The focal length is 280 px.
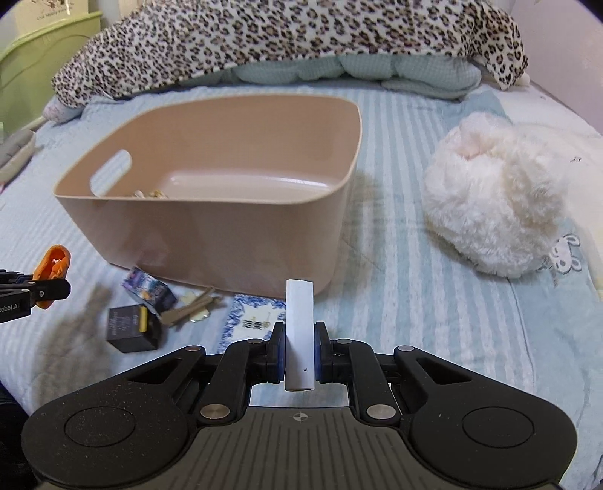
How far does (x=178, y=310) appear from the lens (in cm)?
22.7

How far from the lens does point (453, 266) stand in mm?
256

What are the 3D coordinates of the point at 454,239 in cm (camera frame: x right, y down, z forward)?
(14.5, -2.4, 23.6)

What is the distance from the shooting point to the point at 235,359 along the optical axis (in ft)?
0.266

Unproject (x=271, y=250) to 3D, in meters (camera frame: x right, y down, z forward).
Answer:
(-0.018, -0.009, 0.180)

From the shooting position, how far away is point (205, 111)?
11.85 inches

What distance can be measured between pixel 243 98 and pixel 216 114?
0.042 meters

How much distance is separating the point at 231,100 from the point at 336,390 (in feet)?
1.053

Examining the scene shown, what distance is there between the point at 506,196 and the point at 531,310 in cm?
12.3

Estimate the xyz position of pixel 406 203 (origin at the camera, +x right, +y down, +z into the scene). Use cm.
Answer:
(12.6, -7.2, 31.0)

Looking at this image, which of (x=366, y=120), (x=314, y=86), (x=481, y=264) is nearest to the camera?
(x=481, y=264)

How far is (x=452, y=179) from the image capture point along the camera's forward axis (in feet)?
0.730

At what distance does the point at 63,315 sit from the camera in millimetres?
231

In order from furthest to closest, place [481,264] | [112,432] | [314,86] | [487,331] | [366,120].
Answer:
[314,86], [366,120], [481,264], [487,331], [112,432]

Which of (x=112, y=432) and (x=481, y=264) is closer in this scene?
(x=112, y=432)

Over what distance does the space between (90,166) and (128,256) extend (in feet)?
0.436

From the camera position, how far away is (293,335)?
12.1cm

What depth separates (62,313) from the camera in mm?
232

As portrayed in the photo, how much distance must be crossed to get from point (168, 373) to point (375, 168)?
1.173ft

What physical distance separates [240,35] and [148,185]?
49.9 centimetres

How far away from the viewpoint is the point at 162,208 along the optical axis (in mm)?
159

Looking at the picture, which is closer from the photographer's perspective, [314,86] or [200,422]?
[200,422]

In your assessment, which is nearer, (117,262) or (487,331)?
(487,331)
